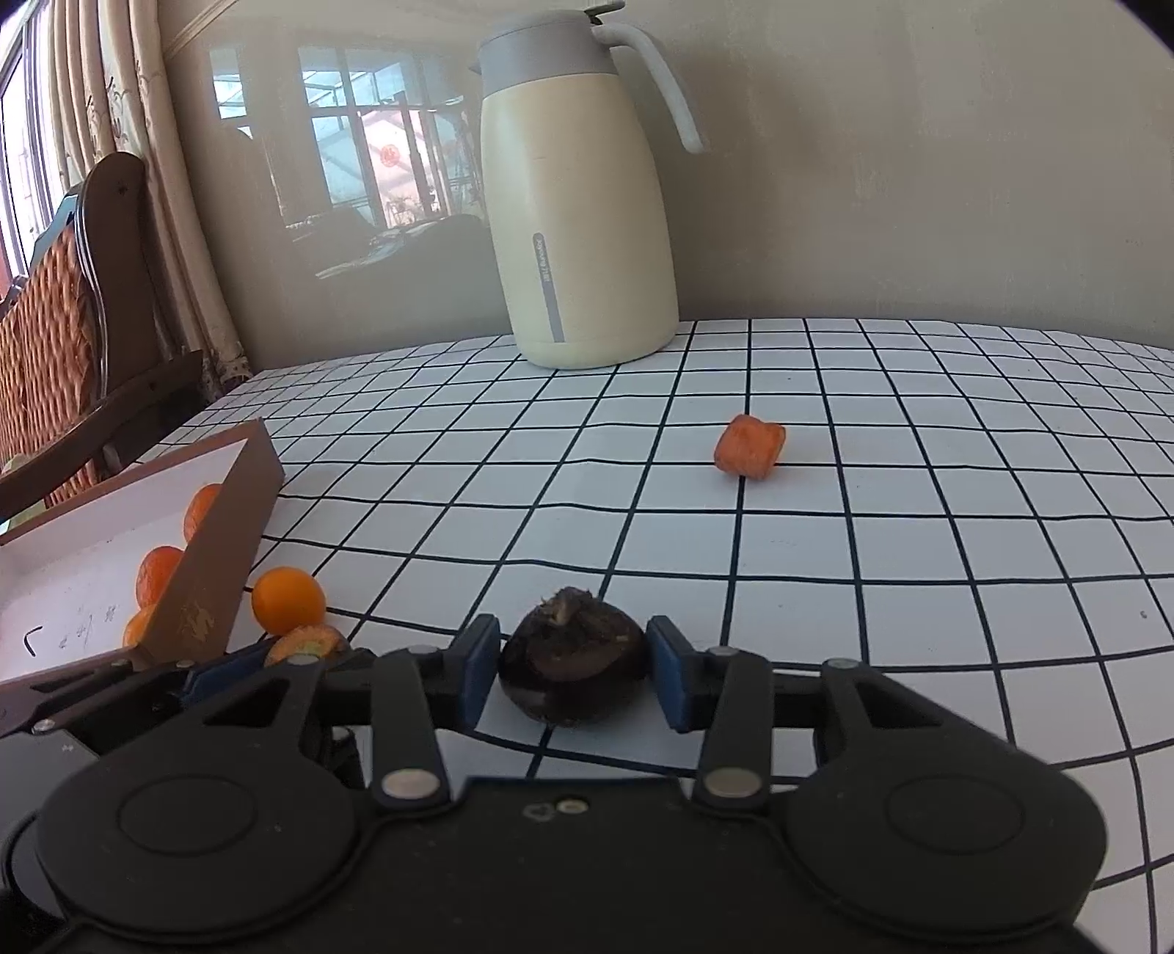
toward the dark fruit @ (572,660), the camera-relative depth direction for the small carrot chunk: closer
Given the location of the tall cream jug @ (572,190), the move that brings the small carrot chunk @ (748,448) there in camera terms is 7.6 cm left, 18.1 cm up and 9.2 cm forward.
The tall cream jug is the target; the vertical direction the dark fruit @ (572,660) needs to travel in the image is up.
